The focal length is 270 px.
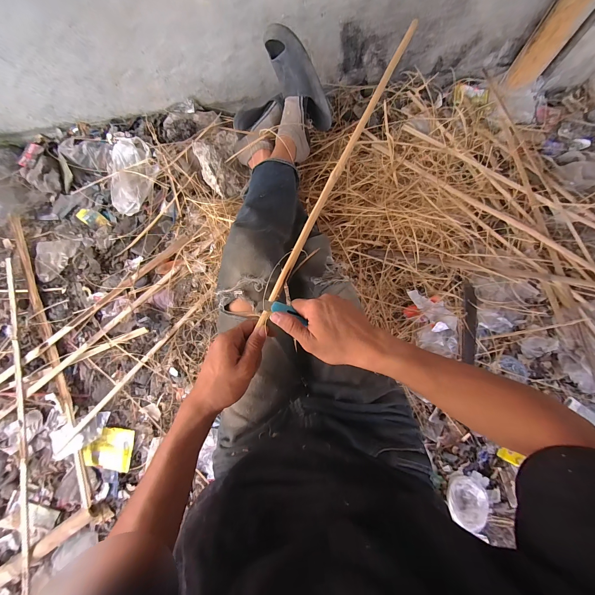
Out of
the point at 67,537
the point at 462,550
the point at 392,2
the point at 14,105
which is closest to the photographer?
the point at 462,550

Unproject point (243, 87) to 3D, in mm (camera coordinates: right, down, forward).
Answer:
(-173, -679, 868)

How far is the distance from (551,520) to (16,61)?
137.7cm

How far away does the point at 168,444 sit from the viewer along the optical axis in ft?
1.01

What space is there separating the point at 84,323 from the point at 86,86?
0.71 meters

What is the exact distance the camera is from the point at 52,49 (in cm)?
71.0

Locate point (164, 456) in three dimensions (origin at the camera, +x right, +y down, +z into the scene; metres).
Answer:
(-0.151, 0.180, 0.304)

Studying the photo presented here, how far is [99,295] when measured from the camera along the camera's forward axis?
806 millimetres

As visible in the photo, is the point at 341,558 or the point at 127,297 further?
the point at 127,297

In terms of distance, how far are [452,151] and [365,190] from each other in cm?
29.6

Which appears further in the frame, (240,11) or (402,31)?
(402,31)

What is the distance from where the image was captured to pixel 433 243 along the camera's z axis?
806mm

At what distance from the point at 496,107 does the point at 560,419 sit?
1067 millimetres

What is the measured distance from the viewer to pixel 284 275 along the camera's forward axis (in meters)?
0.38

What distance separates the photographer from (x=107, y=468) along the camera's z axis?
2.376ft

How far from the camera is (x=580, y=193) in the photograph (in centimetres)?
83.4

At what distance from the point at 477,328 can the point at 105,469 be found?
1.09 m

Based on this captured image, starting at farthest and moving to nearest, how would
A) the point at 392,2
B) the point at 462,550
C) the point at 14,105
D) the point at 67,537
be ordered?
the point at 14,105 → the point at 392,2 → the point at 67,537 → the point at 462,550

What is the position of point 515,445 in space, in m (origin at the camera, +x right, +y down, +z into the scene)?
(0.249, 0.169, 0.307)

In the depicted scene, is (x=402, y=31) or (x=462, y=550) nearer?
(x=462, y=550)

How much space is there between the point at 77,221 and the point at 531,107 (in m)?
1.59

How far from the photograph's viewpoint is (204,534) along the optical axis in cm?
37.1

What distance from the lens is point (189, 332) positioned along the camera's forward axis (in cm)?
78.7
